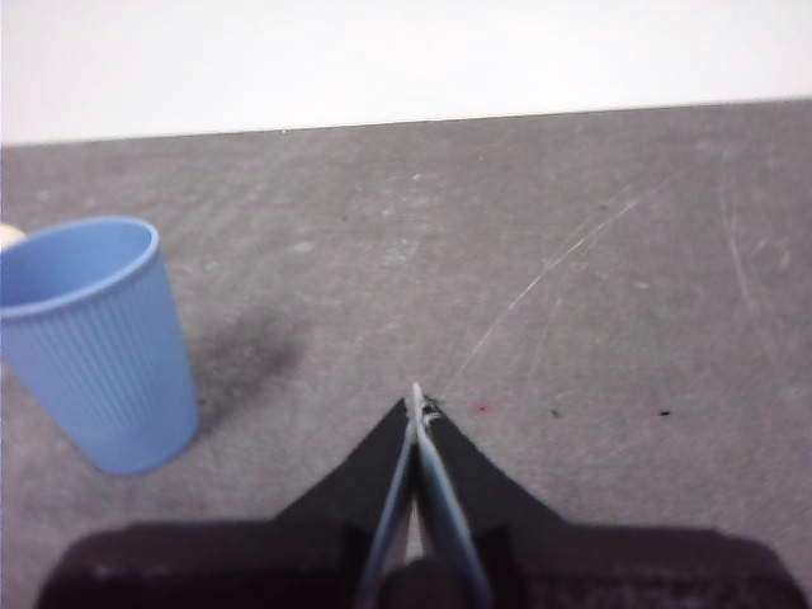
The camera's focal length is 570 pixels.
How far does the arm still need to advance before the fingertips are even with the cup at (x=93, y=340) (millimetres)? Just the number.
97
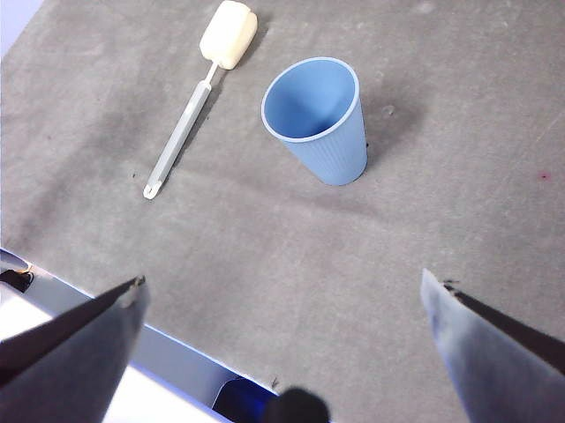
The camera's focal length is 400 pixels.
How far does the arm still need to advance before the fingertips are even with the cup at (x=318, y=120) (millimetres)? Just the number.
291
